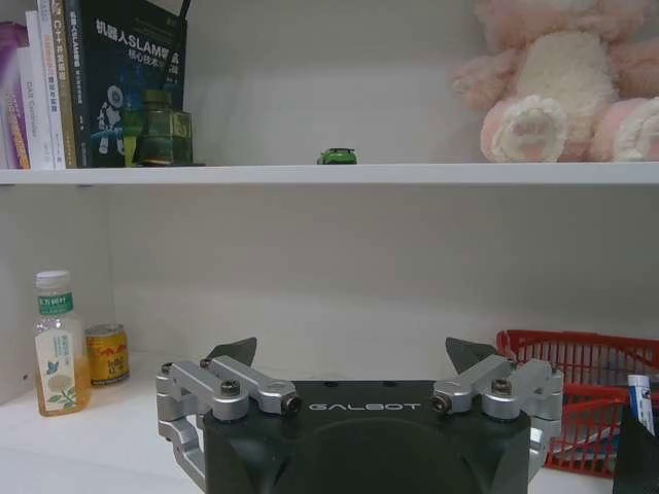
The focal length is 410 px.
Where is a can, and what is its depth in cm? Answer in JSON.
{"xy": [106, 339], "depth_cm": 64.9}
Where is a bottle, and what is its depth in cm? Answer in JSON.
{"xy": [63, 365], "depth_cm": 56.7}
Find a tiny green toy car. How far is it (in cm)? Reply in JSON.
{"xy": [333, 156], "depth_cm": 46.5}
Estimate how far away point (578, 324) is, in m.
0.591
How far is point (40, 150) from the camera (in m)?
0.575
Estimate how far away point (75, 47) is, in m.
0.531
